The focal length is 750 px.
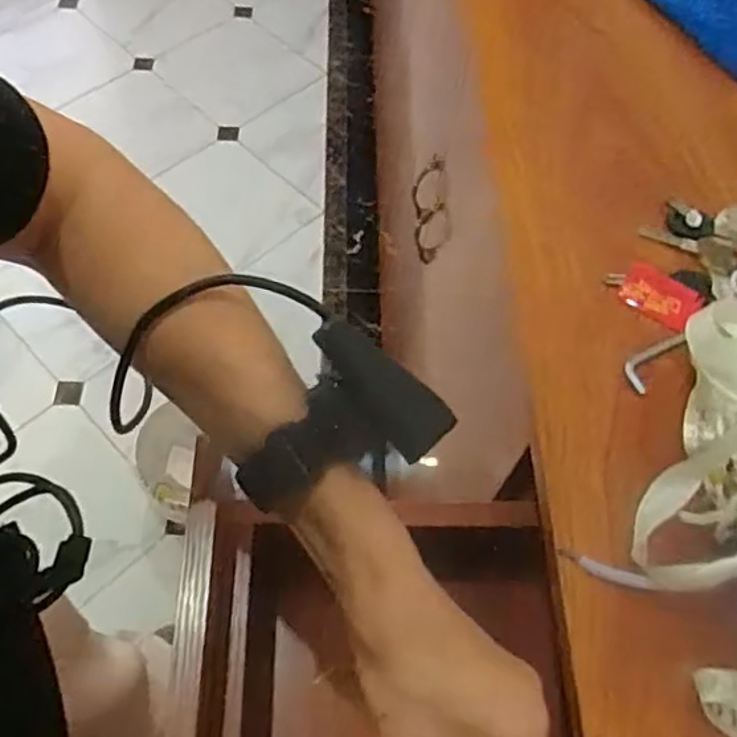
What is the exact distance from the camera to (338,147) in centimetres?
187.0

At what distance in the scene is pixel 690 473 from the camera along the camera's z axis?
428 mm

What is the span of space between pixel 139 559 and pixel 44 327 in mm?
488

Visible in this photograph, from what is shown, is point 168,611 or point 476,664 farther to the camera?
point 168,611

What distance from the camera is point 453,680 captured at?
1.007 feet

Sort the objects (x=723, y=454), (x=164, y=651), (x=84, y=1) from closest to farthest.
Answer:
(x=723, y=454) → (x=164, y=651) → (x=84, y=1)

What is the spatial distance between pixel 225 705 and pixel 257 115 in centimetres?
176.4

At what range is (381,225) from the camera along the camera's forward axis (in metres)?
1.734

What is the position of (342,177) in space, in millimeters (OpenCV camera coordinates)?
(-68, -477, 1830)

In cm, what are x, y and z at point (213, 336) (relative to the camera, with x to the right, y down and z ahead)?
(-6.8, -1.4, 32.4)

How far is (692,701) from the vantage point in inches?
15.11

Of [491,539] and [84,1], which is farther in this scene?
[84,1]

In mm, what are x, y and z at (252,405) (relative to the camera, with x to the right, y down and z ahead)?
(-51, 16, 324)

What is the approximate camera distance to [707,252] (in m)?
0.528

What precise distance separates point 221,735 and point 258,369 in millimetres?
237

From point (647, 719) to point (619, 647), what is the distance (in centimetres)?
3.3

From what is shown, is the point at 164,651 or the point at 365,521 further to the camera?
the point at 164,651

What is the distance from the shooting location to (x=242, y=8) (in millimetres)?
2218

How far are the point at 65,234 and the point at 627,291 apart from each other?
1.177 feet

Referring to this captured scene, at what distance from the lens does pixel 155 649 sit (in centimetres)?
126.0

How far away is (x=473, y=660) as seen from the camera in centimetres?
31.1

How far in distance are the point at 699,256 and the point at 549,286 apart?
10.7 centimetres

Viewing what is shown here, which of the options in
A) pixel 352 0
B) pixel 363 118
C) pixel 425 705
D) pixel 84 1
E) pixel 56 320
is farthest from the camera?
pixel 352 0
